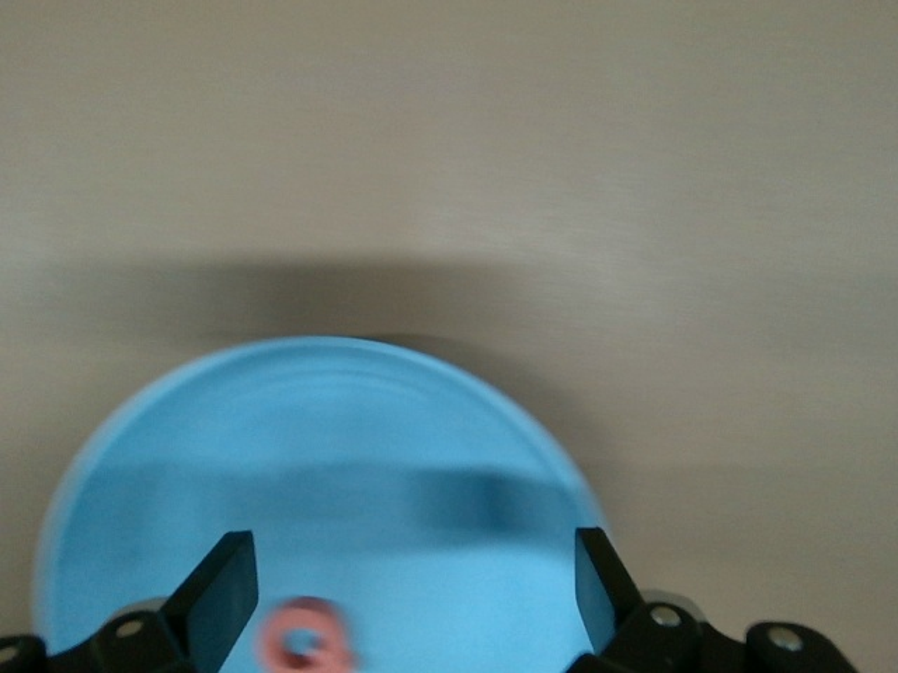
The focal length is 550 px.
**How much space is there between your fingertips and the blue plate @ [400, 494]? Round it.**
The gap is 4 cm.

